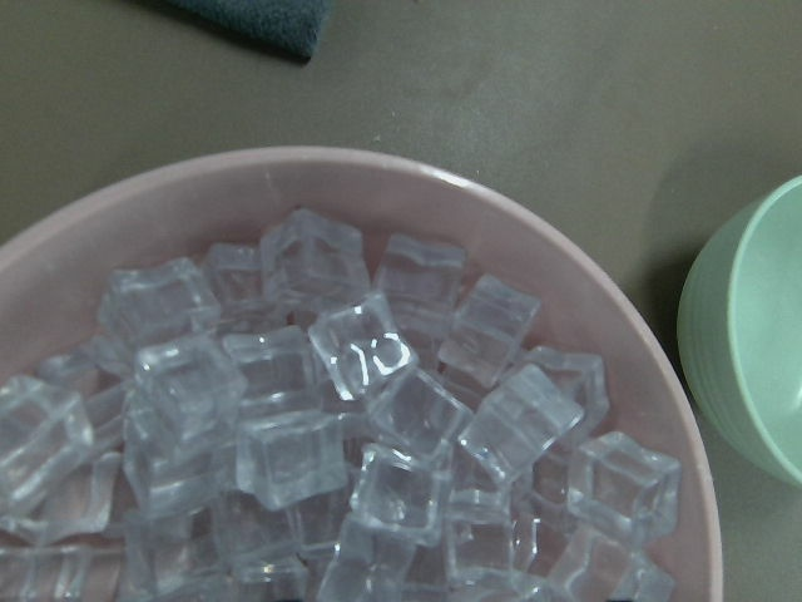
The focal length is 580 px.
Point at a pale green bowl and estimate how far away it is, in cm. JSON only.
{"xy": [731, 385], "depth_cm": 21.4}
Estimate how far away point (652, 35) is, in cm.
29.2
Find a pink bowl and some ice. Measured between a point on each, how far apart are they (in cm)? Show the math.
Pink bowl: at (163, 213), depth ≈ 13.4 cm
Ice: at (622, 483), depth ≈ 16.2 cm
Difference across the image ≈ 13.7 cm
Depth difference = 16.2 − 13.4 = 2.8 cm
Distance = √(difference across the image² + depth difference²) = √(13.7² + 2.8²) = 14.0 cm
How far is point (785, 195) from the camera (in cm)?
23.6
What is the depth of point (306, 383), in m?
0.164
